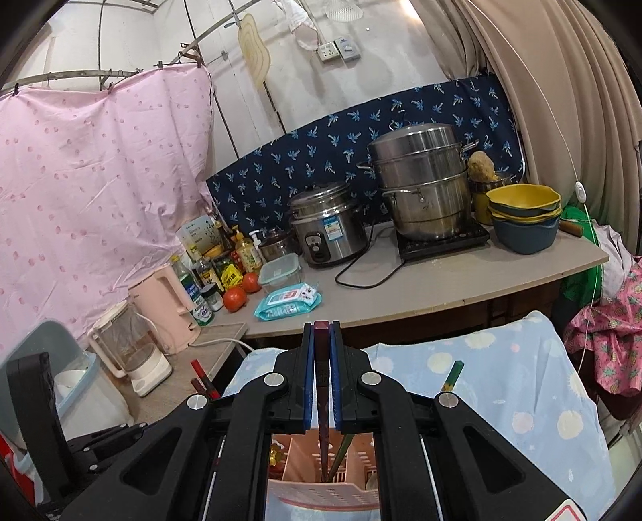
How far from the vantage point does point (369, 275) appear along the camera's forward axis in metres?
0.719

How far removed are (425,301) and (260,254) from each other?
762 mm

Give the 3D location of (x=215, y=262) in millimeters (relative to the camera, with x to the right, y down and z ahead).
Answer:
(-451, -28, 978)

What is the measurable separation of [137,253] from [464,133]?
52.21 inches

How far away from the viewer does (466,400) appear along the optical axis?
0.293 meters

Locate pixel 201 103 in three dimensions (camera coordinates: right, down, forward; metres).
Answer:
(-0.613, -0.839, 0.937)

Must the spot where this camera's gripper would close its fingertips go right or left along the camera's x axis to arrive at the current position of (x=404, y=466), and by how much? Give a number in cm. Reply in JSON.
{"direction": "right", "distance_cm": 1.8}

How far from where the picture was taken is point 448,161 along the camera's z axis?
55.2cm

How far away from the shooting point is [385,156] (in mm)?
615

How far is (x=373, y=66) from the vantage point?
80.8 centimetres

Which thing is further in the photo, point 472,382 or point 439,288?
point 439,288

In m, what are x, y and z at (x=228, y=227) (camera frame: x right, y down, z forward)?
(-0.474, -0.211, 1.180)

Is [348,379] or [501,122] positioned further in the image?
[501,122]

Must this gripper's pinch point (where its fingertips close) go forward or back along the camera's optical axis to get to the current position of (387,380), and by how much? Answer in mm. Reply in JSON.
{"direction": "back", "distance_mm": 54}

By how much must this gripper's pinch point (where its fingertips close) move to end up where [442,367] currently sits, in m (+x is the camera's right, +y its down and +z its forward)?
(0.205, 0.132, 0.238)

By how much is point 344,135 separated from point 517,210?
27.77 inches

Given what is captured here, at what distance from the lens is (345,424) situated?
0.063 meters

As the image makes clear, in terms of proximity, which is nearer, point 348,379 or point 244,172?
point 348,379

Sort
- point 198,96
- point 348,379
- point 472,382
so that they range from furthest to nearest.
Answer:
point 198,96
point 472,382
point 348,379

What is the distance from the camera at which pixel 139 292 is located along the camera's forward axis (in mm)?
550

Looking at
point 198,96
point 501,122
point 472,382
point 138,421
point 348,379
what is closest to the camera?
point 348,379

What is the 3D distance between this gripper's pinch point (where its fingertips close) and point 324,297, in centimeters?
56.3

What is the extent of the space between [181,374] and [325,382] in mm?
589

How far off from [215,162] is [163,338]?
3.194ft

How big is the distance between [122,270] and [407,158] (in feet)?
3.150

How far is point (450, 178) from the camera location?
56.1 cm

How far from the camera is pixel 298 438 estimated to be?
0.223 m
